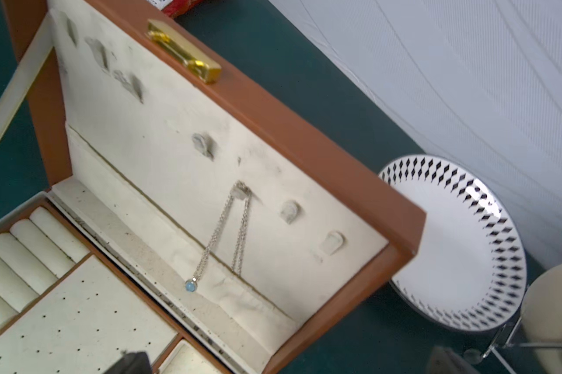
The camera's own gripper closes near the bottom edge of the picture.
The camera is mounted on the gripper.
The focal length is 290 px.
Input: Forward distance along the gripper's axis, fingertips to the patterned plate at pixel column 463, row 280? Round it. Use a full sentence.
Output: The patterned plate at pixel column 463, row 280 lies ahead of the gripper tips, along the gripper axis, by 9 in.
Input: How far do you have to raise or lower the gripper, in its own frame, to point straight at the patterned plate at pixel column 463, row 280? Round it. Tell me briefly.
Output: Move the gripper 6 in down.
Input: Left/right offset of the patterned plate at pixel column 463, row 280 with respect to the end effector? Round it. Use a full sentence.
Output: Seen from the wrist camera, the patterned plate at pixel column 463, row 280 is offset from the fingertips by 9 in right.
